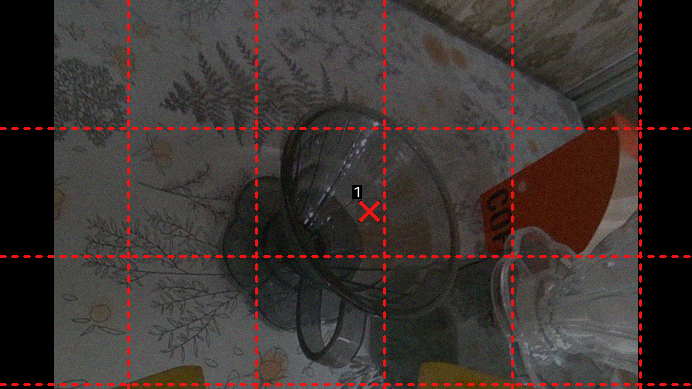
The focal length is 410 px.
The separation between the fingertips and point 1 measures 14.9 centimetres.
